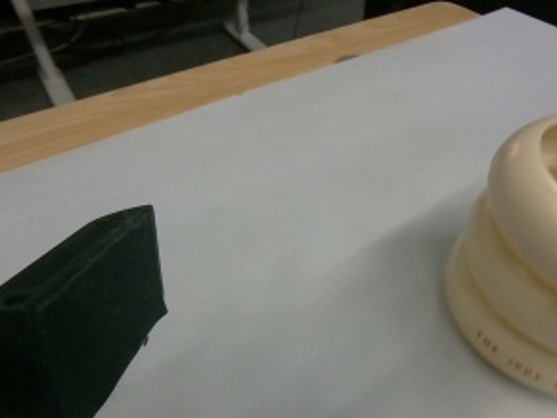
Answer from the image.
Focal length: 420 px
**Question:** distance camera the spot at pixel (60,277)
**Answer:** 6.6 cm.

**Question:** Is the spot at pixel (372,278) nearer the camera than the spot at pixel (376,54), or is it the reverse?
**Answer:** The spot at pixel (372,278).

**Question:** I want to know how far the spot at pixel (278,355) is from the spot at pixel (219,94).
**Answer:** 27.1 cm.

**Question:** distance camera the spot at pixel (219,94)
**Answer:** 39.8 cm.

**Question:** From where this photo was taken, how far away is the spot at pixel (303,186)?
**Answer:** 28.3 cm.

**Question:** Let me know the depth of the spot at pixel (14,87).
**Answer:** 154.8 cm.

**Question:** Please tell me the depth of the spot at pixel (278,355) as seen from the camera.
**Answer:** 20.2 cm.

